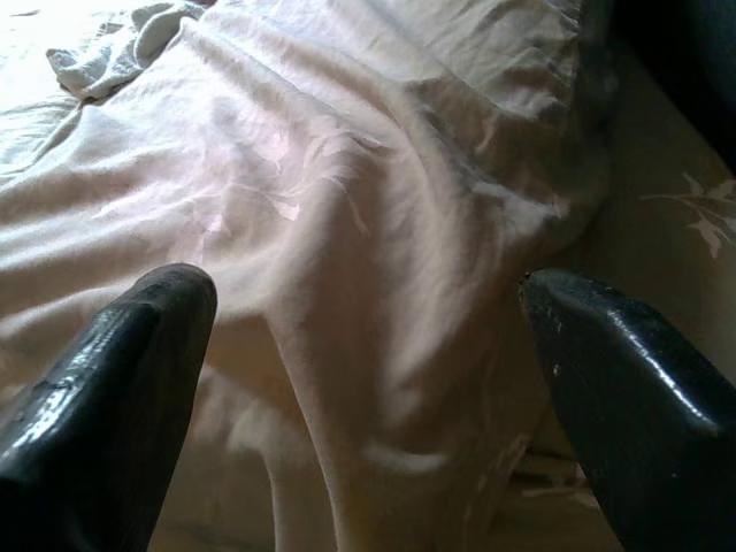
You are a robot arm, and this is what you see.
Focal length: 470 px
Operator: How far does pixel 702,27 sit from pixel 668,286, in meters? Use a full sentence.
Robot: distance from pixel 668,286 to pixel 702,27 is roughly 0.211 m
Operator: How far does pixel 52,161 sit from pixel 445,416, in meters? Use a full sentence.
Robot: distance from pixel 445,416 to pixel 52,161 is roughly 0.285 m
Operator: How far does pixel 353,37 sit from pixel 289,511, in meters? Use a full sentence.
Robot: distance from pixel 289,511 to pixel 353,37 is roughly 0.272 m
